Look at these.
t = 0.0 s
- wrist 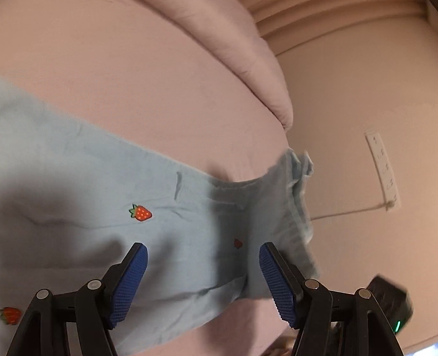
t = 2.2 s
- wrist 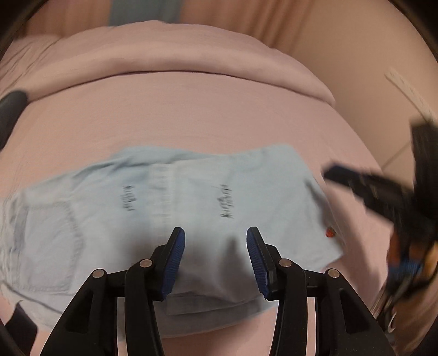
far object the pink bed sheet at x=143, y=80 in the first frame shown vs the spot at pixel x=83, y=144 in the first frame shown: The pink bed sheet at x=143, y=80 in the first frame shown.
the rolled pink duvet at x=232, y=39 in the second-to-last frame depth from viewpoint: 36.7 cm.
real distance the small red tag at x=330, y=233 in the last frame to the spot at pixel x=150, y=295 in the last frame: 22.5 cm.
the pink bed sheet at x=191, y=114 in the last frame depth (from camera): 25.3 cm.
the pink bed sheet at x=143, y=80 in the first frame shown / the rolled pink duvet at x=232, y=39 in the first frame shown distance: 28.8 cm.
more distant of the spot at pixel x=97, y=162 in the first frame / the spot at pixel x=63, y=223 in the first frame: The spot at pixel x=97, y=162 in the first frame.
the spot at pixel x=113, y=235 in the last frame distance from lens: 12.9 cm.
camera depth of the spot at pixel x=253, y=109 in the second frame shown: 31.3 cm.
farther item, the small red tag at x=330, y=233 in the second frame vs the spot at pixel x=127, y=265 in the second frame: The small red tag at x=330, y=233 in the second frame.
